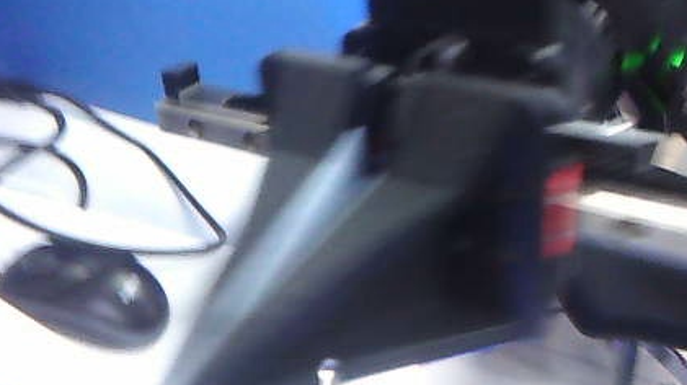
real length of the mouse?
[A] 21.2 cm
[B] 10.3 cm
[B]

What gripper opening do I need for the mouse?
[A] 25.0 cm
[B] 2.8 cm
[C] 5.9 cm
[D] 12.1 cm
[C]

Estimate the camera's range to the mouse.
[A] 22.8 cm
[B] 11.4 cm
[C] 45.4 cm
[C]

